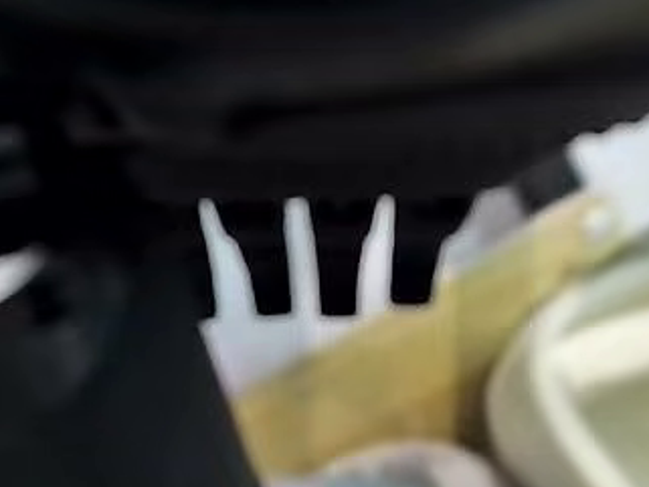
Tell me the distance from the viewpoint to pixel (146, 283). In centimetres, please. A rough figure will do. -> 7 centimetres
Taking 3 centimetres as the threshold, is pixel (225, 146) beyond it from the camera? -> yes
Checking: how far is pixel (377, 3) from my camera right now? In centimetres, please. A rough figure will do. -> 5 centimetres
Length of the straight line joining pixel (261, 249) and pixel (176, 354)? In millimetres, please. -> 36 millimetres
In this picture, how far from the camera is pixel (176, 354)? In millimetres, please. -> 75 millimetres
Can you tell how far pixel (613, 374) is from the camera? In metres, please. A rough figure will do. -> 0.20 metres
